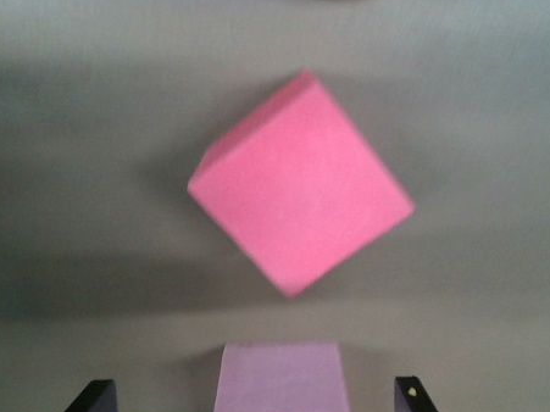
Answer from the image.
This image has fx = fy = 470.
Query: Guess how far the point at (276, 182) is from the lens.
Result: Approximately 17.0 cm.
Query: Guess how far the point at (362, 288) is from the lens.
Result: Approximately 25.1 cm.
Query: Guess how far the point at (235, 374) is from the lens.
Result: Approximately 23.3 cm.
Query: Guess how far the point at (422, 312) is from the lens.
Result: Approximately 25.6 cm.
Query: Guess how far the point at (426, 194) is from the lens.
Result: Approximately 23.4 cm.
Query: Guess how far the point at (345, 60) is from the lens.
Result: Approximately 21.4 cm.
